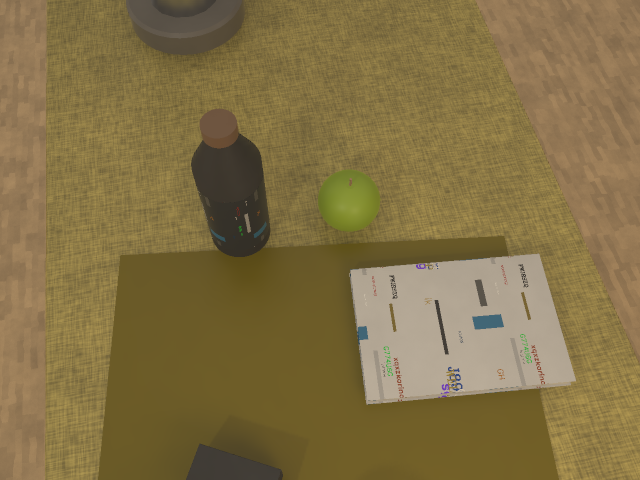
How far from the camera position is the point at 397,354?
0.59 m

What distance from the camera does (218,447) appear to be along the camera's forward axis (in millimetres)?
560

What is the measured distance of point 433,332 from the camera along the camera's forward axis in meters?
0.60

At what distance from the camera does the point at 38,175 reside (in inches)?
62.06

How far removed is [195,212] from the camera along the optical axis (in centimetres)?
67.6

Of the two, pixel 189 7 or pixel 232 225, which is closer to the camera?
pixel 232 225

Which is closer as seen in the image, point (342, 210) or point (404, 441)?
point (404, 441)

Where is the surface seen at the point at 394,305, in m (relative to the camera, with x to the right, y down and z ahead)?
(0.071, 0.063, 0.610)

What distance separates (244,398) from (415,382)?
6.15 inches

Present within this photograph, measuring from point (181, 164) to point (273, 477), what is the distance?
0.35 m

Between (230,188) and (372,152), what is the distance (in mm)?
228

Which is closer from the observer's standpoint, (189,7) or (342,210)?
(342,210)

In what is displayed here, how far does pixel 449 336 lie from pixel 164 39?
47.9cm

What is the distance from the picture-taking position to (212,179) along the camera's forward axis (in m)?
0.54

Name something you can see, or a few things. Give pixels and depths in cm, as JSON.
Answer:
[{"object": "book", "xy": [457, 329], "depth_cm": 59.9}]

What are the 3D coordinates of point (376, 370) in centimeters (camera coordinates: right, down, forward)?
(5.1, 11.9, 57.9)

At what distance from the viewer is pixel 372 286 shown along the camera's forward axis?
619mm

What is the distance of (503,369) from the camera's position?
1.905 ft
